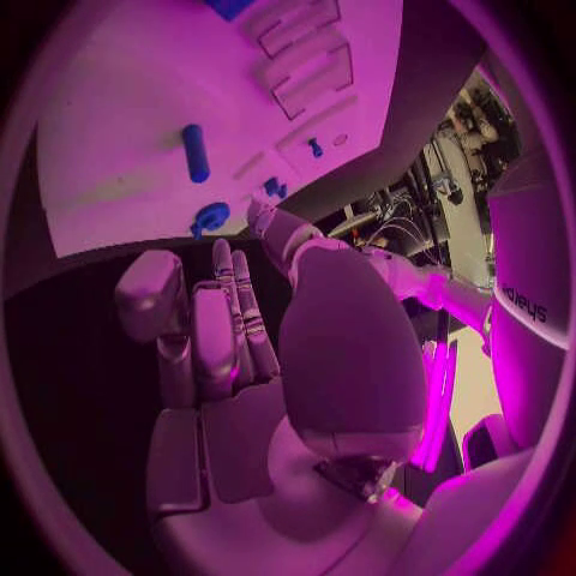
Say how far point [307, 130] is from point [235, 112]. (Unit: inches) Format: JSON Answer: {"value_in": 3.6}
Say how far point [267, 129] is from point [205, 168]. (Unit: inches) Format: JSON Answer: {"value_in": 3.5}
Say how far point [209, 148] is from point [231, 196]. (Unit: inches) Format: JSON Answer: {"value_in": 4.3}
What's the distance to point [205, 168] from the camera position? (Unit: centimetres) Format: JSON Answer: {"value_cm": 9.7}
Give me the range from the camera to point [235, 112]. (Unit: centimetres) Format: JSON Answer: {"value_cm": 10.6}
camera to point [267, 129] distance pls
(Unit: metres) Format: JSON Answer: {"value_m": 0.140}
